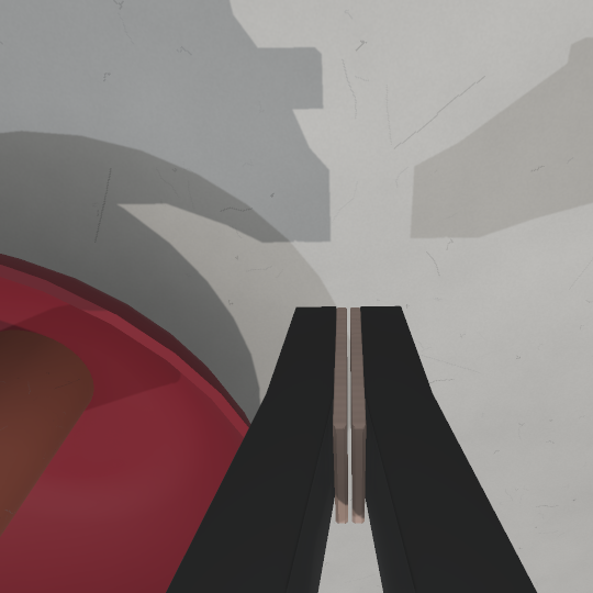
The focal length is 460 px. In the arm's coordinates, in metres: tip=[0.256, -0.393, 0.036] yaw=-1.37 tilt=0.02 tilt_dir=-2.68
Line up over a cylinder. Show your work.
Cylinder: at (4, 435)
Going straight down, the gripper lands at: (347, 242)
Gap right in the picture ≈ -0.090 m
Gap up in the picture ≈ -0.036 m
Picture right, in the arm's axes = (cos(yaw), sin(yaw)) = (cos(-1.37), sin(-1.37)) = (0.199, -0.980)
Picture up, in the arm's axes = (-sin(yaw), cos(yaw)) = (0.980, 0.199)
Move = gap right × picture right + gap up × picture up = -0.090 × (0.199, -0.980) + (-0.036) × (0.980, 0.199) = (-0.053, 0.081) m
New position = tip + move = (0.256, -0.393) + (-0.053, 0.081) = (0.203, -0.312) m
Distance to move = √((-0.053)² + 0.081²) = 0.097 m
Lined up before moving (within 0.02 m)? 0.097 ≥ 0.02, so no
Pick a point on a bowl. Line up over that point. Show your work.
Bowl: at (121, 445)
Going straight down, the gripper lands at: (347, 242)
Gap right in the picture ≈ -0.085 m
Gap up in the picture ≈ -0.081 m
Picture right, in the arm's axes = (cos(yaw), sin(yaw)) = (cos(-1.37), sin(-1.37)) = (0.199, -0.980)
Picture up, in the arm's axes = (-sin(yaw), cos(yaw)) = (0.980, 0.199)
Move = gap right × picture right + gap up × picture up = -0.085 × (0.199, -0.980) + (-0.081) × (0.980, 0.199) = (-0.096, 0.067) m
New position = tip + move = (0.256, -0.393) + (-0.096, 0.067) = (0.160, -0.326) m
Distance to move = √((-0.096)² + 0.067²) = 0.117 m
Lined up before moving (within 0.02 m)? 0.117 ≥ 0.02, so no
